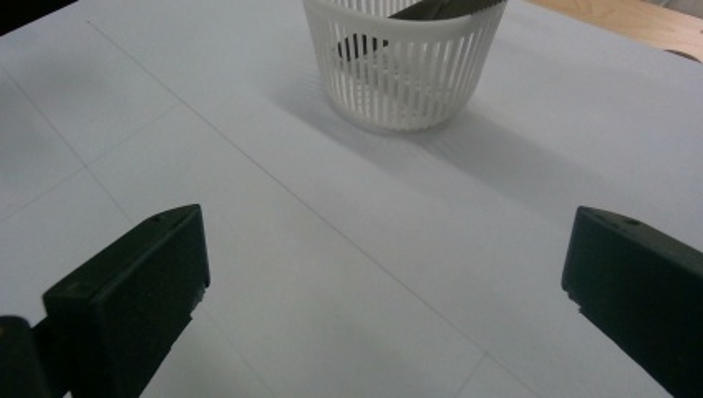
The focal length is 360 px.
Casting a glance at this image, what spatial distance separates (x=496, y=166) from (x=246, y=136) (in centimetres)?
19.2

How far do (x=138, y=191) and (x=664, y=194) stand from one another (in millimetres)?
365

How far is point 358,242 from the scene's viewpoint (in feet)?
0.762

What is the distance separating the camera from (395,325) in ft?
0.669

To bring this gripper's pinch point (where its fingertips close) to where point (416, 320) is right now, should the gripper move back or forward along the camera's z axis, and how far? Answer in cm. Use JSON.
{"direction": "forward", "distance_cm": 9.2}

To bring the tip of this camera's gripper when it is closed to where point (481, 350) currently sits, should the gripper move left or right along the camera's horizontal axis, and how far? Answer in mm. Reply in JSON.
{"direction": "right", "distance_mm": 62}

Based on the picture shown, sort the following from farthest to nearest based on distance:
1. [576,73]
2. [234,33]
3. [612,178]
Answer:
[234,33], [576,73], [612,178]

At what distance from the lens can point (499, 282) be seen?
212 millimetres

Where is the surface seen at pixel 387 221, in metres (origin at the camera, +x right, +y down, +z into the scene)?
(0.024, 0.015, 0.239)

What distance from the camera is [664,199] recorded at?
231mm

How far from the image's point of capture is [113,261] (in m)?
0.064

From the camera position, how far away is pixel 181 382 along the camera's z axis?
0.197 meters

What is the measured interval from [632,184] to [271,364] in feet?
0.840

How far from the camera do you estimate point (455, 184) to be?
0.249 meters

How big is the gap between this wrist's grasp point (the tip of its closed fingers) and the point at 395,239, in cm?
12.3

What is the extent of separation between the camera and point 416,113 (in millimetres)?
254

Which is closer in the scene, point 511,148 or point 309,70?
point 511,148

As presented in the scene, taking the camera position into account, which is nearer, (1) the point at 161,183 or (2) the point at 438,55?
(2) the point at 438,55

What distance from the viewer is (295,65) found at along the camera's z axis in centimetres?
32.9

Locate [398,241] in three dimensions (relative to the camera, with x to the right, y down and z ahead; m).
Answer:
(0.031, 0.027, 0.231)

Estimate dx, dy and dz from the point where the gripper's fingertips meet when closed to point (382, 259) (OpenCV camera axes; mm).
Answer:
(11, 32, 113)

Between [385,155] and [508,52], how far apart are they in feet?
0.510

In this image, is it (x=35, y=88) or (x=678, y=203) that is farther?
(x=35, y=88)

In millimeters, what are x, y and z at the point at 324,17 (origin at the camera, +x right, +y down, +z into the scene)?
(-16, -112, 222)

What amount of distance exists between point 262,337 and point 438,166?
16.2cm

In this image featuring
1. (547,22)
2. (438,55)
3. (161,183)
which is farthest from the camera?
(547,22)

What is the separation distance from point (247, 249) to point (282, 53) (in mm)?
199
